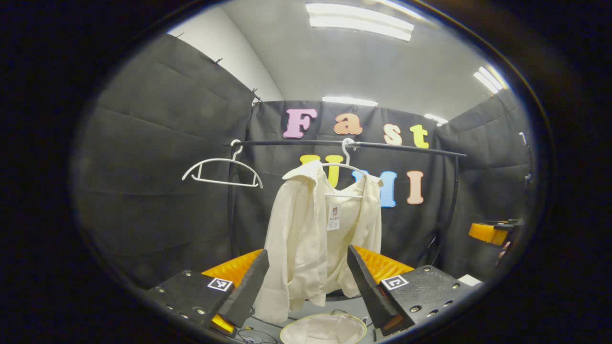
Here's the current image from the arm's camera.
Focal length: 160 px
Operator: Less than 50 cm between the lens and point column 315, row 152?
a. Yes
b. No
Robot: b.
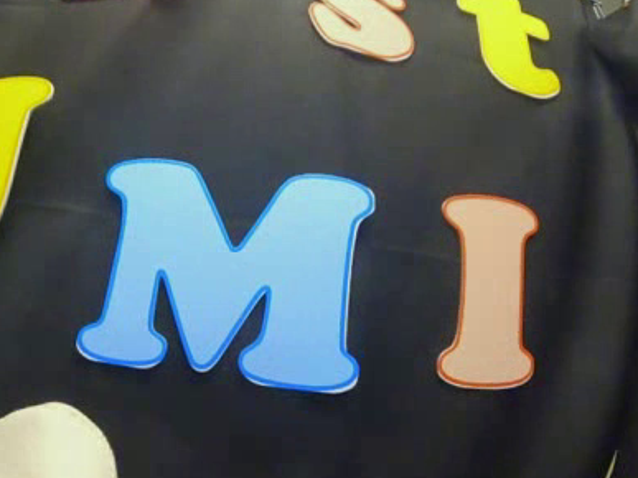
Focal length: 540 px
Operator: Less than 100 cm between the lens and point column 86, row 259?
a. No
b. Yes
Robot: b.
